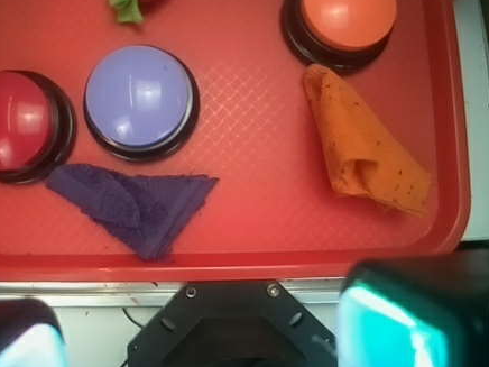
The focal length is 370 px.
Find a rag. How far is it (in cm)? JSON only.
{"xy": [361, 150], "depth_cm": 22.7}
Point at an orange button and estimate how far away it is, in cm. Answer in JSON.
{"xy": [346, 8], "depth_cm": 26.3}
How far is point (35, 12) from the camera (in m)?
0.295
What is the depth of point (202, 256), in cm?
28.7
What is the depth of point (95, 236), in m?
0.286
